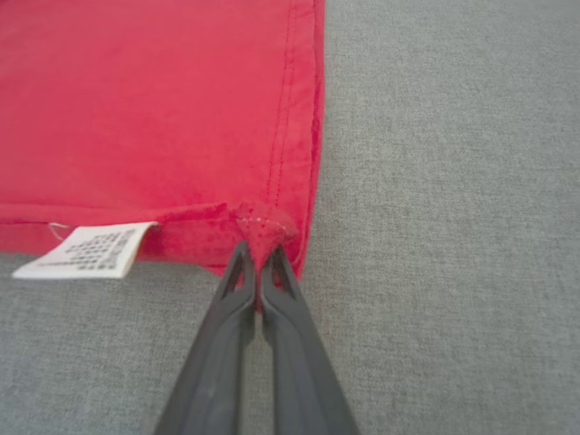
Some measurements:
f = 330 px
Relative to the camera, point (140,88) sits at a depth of 170 mm.
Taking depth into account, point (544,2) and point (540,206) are 213 mm apart.
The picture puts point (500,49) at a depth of 202 mm.
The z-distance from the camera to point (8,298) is 116 mm.
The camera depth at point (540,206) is 143 mm.
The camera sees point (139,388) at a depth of 106 mm.
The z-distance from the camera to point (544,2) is 250 mm.
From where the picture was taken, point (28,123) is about 155 mm away.
